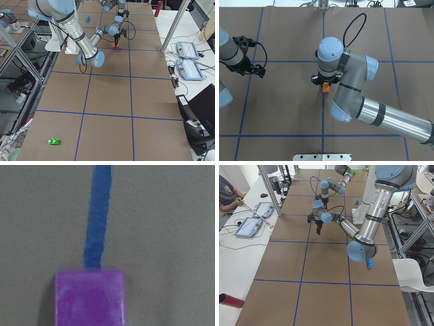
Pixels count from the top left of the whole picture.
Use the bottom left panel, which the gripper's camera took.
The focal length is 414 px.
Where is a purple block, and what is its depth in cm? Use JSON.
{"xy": [89, 318], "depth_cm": 18.0}
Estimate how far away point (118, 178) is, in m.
0.204
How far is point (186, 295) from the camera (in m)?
0.205
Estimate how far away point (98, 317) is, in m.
0.180
